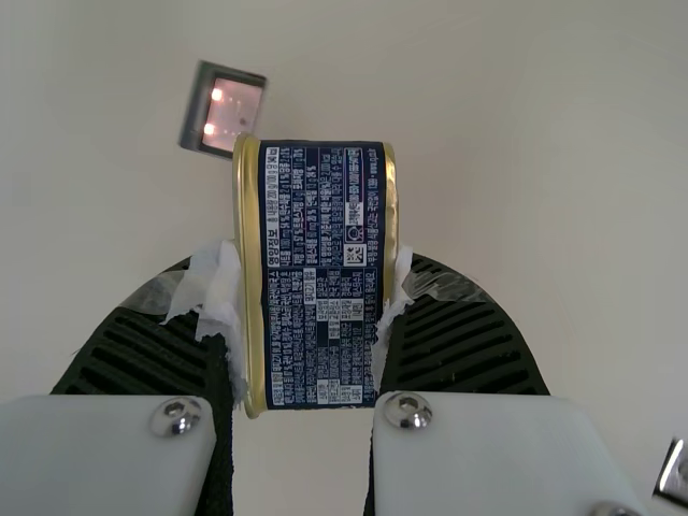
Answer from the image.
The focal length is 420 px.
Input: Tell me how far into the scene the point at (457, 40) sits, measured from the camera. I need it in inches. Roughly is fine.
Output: Approx. 11 inches.
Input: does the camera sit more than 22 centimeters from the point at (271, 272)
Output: No.
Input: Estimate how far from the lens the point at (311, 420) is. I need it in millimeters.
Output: Approx. 300 millimeters.
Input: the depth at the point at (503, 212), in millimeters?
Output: Approx. 287 millimeters.
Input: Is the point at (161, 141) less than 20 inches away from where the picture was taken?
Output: Yes.
